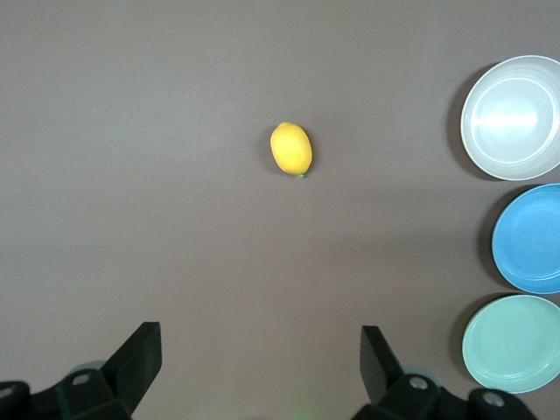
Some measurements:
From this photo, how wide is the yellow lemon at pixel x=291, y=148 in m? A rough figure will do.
0.06
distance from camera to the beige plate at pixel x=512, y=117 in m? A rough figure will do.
0.56
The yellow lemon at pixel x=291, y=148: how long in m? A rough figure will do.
0.09
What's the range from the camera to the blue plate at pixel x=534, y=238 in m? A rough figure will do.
0.60
